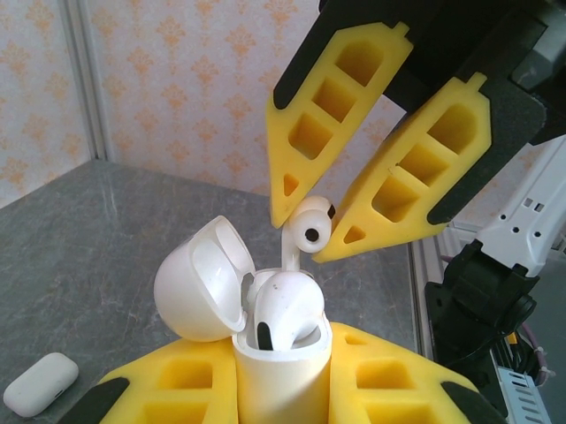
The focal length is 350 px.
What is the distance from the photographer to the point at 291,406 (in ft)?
0.215

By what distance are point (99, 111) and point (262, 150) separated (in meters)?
0.380

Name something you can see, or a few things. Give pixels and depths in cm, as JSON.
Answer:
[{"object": "upright white charging case", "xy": [281, 375], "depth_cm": 6.4}, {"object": "closed white case", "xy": [40, 385], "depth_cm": 33.8}]

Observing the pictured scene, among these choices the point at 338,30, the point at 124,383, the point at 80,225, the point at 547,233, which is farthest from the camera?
the point at 80,225

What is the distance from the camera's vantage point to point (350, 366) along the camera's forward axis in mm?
67

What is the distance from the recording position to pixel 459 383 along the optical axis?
61mm

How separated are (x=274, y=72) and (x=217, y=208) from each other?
27.9 cm

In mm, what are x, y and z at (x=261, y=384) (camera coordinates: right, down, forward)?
(-3, 32, 65)

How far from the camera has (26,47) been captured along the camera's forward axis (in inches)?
24.19

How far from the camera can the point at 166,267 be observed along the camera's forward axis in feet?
0.221

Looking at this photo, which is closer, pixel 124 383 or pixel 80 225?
pixel 124 383

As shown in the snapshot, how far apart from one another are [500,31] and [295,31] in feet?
1.942

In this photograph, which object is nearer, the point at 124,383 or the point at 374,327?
the point at 124,383

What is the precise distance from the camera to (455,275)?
15.37 inches

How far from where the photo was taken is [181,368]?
0.224ft

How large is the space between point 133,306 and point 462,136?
45.8cm

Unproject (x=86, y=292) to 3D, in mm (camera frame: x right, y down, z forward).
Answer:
(-260, 108, 467)

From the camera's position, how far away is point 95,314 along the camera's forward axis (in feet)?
1.437
